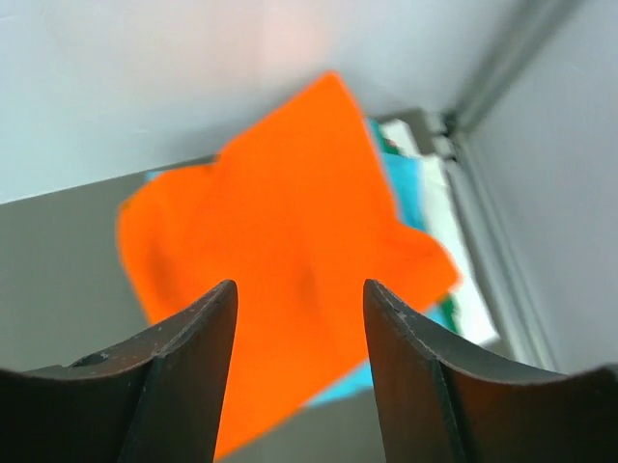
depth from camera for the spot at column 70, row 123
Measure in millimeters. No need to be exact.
293 mm

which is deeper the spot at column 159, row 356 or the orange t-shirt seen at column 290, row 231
the orange t-shirt seen at column 290, row 231

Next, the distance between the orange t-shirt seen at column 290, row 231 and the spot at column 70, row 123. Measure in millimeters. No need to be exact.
196 mm

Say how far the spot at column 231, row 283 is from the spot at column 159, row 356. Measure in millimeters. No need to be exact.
63 mm

